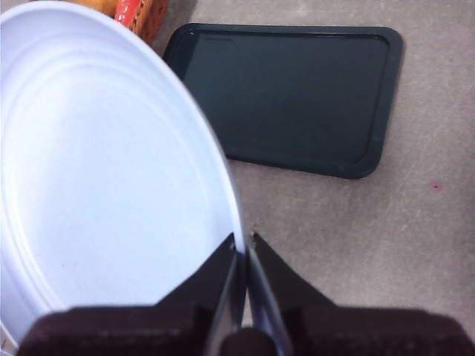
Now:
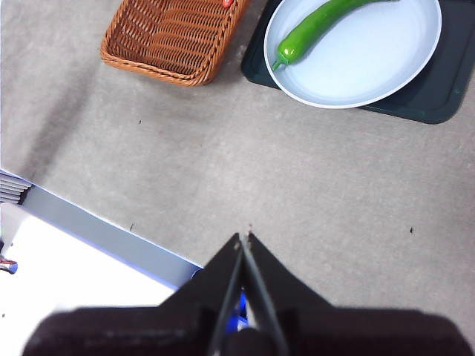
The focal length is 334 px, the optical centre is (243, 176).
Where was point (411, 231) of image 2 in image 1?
hidden
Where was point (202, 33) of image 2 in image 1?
hidden
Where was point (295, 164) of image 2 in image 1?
hidden
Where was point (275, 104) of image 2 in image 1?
hidden
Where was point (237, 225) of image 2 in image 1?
hidden
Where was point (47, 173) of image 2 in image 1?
out of view
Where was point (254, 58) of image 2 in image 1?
hidden
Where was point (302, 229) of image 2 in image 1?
hidden
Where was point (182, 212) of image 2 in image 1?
hidden
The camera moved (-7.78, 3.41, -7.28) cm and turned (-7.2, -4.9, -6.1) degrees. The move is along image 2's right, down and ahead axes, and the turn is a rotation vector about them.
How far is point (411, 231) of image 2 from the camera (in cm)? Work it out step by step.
Match in image 1: hidden, so can't triangulate
Depth ≈ 34.6 cm
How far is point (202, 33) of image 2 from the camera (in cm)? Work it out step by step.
Match in image 1: hidden, so can't triangulate
Depth ≈ 49.0 cm
